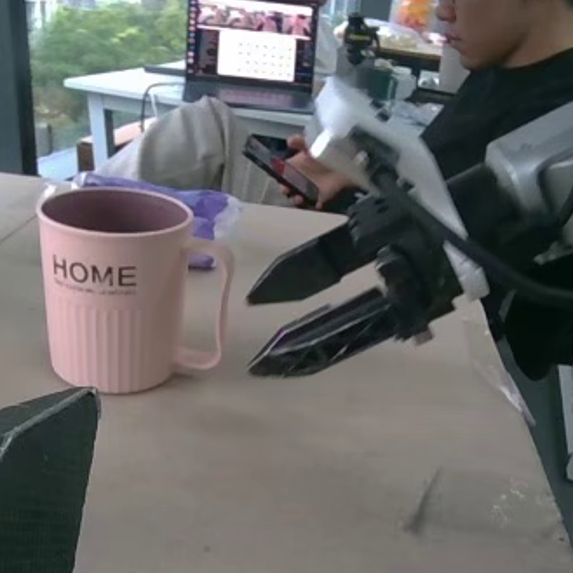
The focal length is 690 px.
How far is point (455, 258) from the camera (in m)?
0.288
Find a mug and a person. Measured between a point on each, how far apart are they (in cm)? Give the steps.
Mug: pixel (122, 286), depth: about 35.1 cm
Person: pixel (512, 68), depth: about 90.4 cm
Difference across the image: about 53.0 cm
Depth difference = 90.4 - 35.1 = 55.3 cm
Total distance = sqrt(difference across the image^2 + depth difference^2) = sqrt(53.0^2 + 55.3^2) = 76.6 cm
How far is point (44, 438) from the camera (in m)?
0.081
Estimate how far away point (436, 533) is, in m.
0.314
